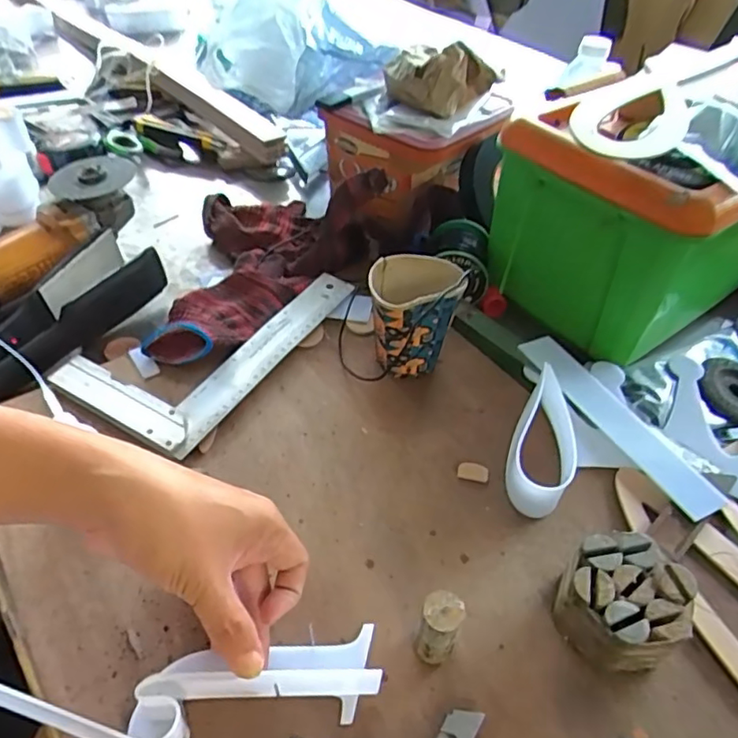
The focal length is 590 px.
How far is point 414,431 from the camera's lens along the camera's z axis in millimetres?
503

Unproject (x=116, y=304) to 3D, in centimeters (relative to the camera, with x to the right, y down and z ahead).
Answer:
(-25.1, -6.4, 58.5)

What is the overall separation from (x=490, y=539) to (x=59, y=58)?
1231 mm

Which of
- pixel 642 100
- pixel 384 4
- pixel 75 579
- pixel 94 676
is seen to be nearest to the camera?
pixel 94 676

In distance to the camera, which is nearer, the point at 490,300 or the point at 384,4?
the point at 490,300

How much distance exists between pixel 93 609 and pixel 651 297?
501mm

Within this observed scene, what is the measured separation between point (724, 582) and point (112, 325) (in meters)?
0.576

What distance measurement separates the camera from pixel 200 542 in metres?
0.311

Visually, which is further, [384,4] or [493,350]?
[384,4]

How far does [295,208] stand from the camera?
754mm

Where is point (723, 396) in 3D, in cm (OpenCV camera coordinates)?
(33.3, 2.6, 55.4)

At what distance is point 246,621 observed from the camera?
12.57 inches

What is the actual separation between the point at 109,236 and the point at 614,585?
55.0 cm

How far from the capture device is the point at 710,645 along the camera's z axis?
380mm

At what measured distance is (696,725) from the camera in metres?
0.351

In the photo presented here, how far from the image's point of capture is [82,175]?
613mm

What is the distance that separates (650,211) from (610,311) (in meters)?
0.105

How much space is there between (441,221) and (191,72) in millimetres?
697

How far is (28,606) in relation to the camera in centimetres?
38.2

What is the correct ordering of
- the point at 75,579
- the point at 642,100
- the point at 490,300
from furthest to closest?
the point at 490,300 > the point at 642,100 > the point at 75,579

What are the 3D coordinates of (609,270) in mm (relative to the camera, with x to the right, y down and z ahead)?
(215, -89, 529)

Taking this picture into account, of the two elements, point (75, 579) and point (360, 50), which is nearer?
point (75, 579)

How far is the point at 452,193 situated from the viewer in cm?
64.4
